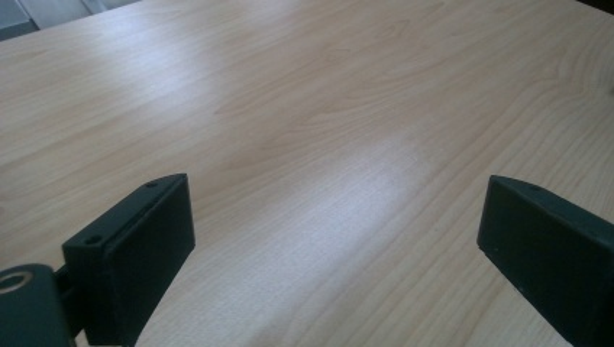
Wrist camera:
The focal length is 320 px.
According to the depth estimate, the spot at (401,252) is 0.199m from the camera.
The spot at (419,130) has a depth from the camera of 0.262m.
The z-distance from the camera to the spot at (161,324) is 0.169m.
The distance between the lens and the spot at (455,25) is 0.362m.
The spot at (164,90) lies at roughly 0.275m from the camera.
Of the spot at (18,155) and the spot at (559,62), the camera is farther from the spot at (559,62).
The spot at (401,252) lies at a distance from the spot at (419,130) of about 0.111m.
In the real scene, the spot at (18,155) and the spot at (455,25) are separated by 0.436m, point to point.
